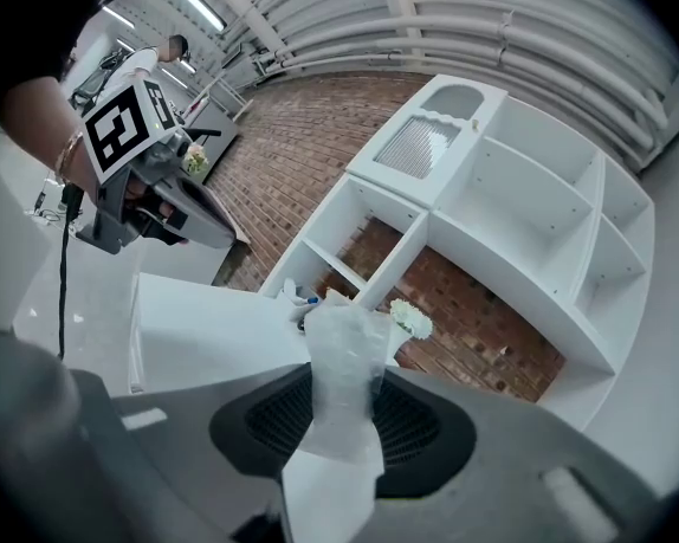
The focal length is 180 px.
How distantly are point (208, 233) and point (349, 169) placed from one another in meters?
0.472

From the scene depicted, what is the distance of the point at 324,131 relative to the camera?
1063mm

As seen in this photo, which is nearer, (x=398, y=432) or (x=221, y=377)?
(x=398, y=432)

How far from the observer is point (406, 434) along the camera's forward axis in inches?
2.56

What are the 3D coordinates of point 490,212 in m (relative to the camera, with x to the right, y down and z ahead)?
(0.546, -0.221, 0.515)

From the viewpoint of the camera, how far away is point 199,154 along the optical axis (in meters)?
0.748

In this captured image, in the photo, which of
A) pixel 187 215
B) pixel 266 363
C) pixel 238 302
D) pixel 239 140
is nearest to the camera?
pixel 187 215

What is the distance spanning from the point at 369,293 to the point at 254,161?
1587 mm

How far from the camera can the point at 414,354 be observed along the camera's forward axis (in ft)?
1.991

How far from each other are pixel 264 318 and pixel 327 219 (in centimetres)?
36.0

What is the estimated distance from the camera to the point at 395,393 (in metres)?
0.076

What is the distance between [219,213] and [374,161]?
18.37 inches

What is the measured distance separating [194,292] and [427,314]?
29.11 inches

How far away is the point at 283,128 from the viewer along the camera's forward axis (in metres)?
1.299

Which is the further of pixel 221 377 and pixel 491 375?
pixel 491 375

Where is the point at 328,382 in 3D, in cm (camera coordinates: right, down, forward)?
(-0.7, 6.2, 8.9)

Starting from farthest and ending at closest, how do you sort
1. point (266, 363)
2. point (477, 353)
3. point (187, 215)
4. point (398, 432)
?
point (477, 353), point (266, 363), point (187, 215), point (398, 432)

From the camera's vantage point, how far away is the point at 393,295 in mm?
686

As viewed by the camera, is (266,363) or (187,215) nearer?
(187,215)

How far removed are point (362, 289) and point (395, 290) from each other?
31.1cm

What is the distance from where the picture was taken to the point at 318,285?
83.5 centimetres

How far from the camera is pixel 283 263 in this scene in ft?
1.809

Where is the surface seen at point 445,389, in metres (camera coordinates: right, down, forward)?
(0.048, 0.054, 0.065)
